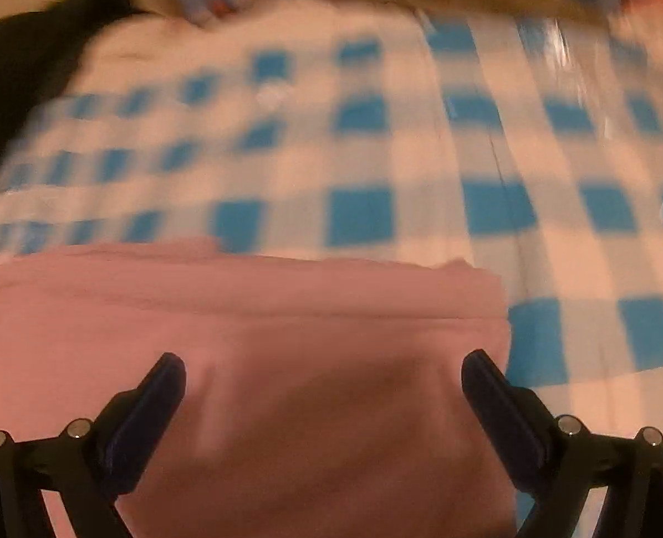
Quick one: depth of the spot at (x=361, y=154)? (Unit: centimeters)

approx. 26.9 cm

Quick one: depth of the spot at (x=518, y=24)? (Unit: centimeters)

approx. 30.5 cm

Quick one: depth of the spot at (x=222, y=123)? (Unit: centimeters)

approx. 29.9 cm

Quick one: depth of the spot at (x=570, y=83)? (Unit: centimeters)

approx. 27.8 cm

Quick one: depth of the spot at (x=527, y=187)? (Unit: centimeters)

approx. 24.2 cm

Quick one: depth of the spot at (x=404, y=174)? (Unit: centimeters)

approx. 25.9 cm

